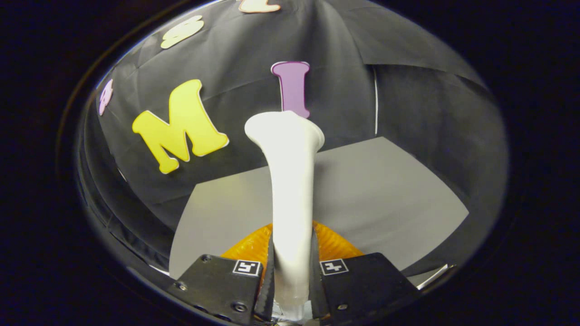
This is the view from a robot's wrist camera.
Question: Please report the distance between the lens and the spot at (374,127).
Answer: 23.2 in.

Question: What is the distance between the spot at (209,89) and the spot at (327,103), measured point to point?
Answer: 17.9 in.

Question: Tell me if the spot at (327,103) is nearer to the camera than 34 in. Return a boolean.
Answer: True

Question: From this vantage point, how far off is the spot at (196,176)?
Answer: 19.8 in.

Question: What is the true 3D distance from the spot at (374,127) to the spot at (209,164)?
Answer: 29.2 in.

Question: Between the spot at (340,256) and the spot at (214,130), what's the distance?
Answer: 20.6 in.

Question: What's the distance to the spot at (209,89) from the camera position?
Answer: 14.3 in.

